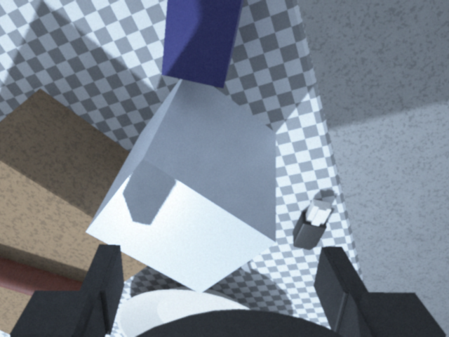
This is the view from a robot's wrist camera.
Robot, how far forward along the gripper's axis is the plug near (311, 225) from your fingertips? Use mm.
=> ~83 mm
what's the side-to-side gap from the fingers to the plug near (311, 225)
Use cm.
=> 6.6 cm to the right
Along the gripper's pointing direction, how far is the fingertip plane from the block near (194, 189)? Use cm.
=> ~0.5 cm
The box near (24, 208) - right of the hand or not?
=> no
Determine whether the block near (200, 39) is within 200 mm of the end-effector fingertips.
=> yes
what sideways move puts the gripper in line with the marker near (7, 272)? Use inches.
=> 5.0 in to the left
